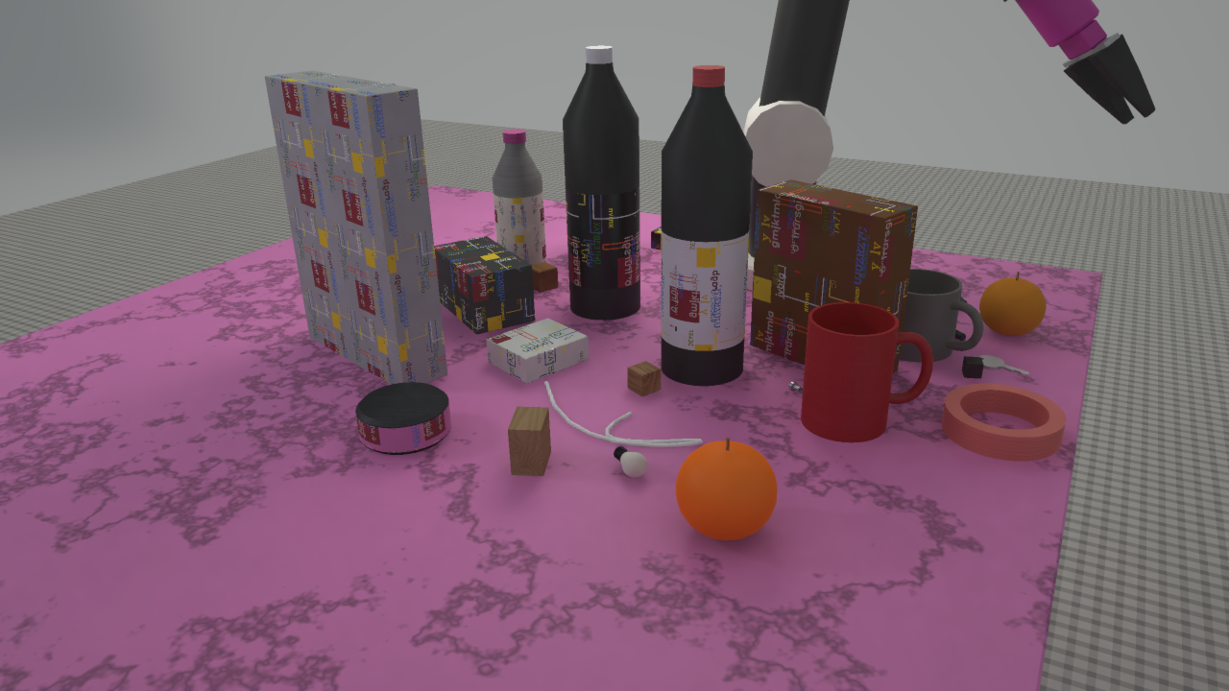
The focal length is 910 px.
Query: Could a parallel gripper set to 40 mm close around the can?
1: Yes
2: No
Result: 2
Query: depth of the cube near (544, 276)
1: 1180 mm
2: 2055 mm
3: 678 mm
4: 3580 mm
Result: 1
